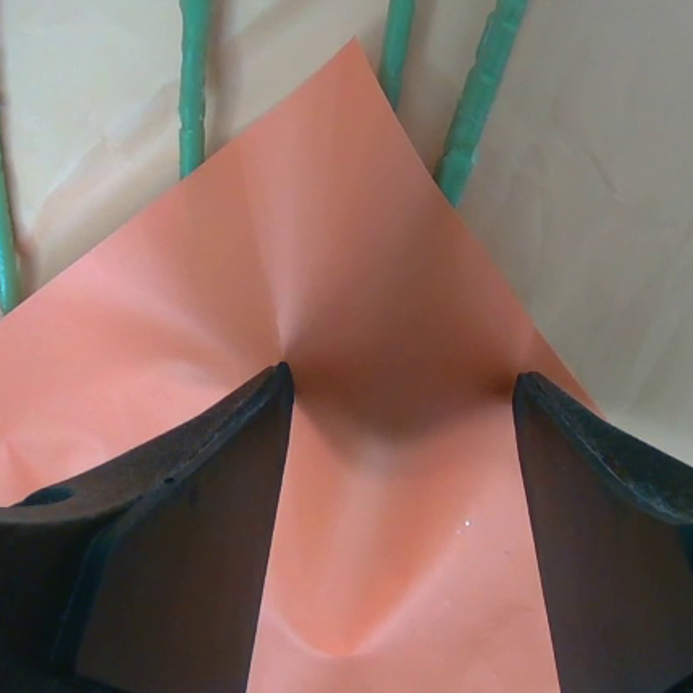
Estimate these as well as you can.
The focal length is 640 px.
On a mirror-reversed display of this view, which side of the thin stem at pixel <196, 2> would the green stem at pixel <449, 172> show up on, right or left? left
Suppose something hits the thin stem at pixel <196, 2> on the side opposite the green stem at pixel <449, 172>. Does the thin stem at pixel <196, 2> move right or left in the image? right
